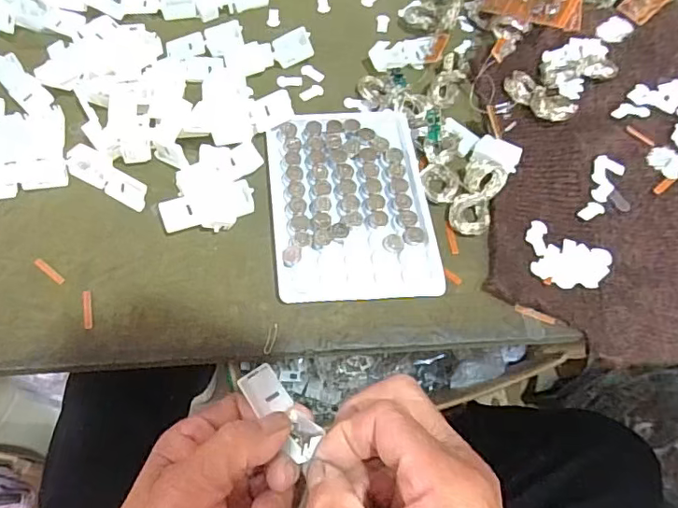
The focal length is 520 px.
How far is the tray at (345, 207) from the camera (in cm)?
32.1
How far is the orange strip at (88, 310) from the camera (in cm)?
29.1
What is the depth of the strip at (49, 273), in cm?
30.0
